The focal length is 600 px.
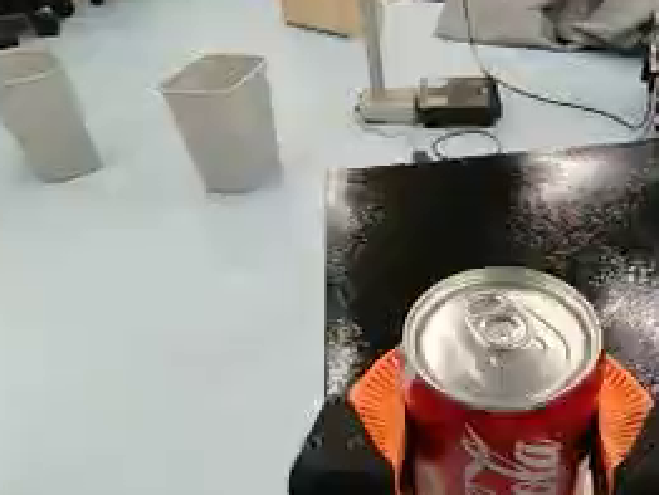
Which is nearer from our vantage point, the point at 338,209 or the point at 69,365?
the point at 338,209

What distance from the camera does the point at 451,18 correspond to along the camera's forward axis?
364.4 centimetres

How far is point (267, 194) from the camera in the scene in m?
2.189

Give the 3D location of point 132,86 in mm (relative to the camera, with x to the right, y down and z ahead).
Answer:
(-877, -754, 3238)

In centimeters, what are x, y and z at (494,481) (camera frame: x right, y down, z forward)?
(4.6, 6.8, 16.5)

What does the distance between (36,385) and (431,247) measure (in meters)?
1.375

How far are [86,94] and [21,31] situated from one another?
1158mm

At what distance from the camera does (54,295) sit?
1.879 meters

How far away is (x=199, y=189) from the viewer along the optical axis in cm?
228.2

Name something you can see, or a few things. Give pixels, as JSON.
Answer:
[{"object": "red drink can", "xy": [499, 461]}]

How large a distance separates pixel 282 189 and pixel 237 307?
624 millimetres

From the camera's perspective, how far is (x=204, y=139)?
2.126 metres

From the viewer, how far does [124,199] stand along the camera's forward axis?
2284 mm

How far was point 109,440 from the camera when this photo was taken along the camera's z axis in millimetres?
1394

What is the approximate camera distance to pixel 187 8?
4392mm

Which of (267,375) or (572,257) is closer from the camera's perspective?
(572,257)

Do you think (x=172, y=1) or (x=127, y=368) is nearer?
(x=127, y=368)

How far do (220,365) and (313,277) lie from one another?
0.370 metres
